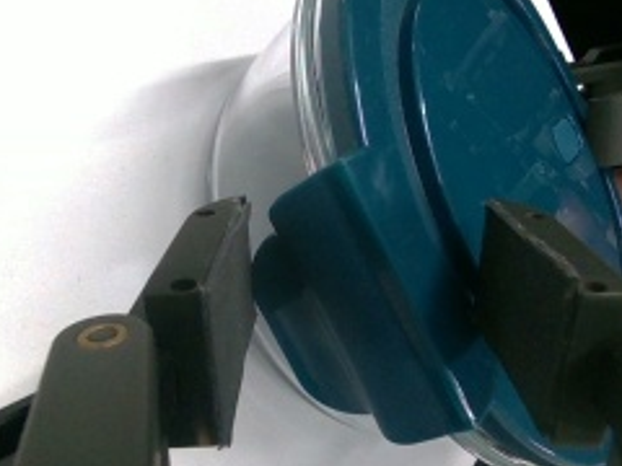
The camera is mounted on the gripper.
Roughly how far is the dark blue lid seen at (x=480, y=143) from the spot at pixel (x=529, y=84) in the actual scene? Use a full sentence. distance from the dark blue lid seen at (x=480, y=143) to the spot at pixel (x=529, y=84) is roughly 5.5 cm
